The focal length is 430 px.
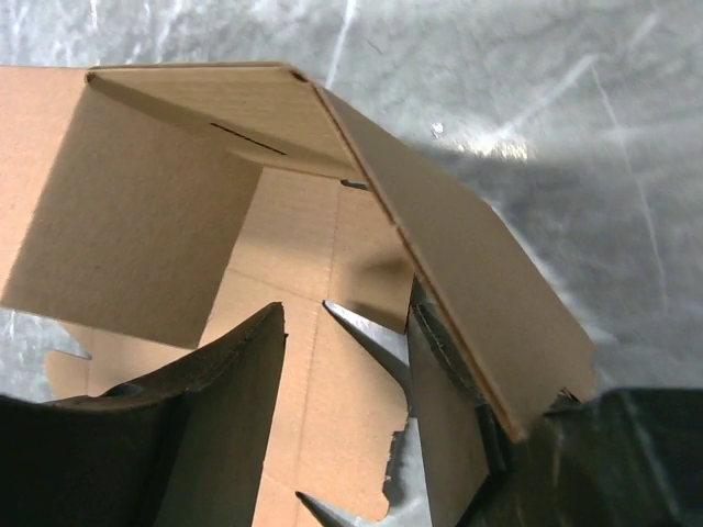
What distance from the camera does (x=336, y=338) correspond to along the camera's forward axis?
6.72 inches

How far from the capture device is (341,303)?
0.168m

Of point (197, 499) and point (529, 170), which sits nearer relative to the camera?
point (197, 499)

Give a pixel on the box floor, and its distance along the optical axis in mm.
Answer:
(319, 362), 177 mm

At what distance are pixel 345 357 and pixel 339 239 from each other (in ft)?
0.151

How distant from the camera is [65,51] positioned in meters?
0.268

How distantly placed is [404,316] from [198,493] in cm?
9.3

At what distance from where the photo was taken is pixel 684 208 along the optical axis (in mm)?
106

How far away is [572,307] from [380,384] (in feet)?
0.241

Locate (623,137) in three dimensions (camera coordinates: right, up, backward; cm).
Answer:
(6.9, 3.2, -11.2)

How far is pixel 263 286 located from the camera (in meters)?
0.189

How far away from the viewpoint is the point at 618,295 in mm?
116

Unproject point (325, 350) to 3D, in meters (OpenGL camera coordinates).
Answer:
(-0.014, -0.036, -0.174)

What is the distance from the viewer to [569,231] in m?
0.121

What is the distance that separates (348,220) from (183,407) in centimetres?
10.4

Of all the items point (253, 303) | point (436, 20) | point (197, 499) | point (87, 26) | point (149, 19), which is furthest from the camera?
point (87, 26)

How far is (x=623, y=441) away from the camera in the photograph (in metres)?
0.033

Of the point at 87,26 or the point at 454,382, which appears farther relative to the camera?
the point at 87,26
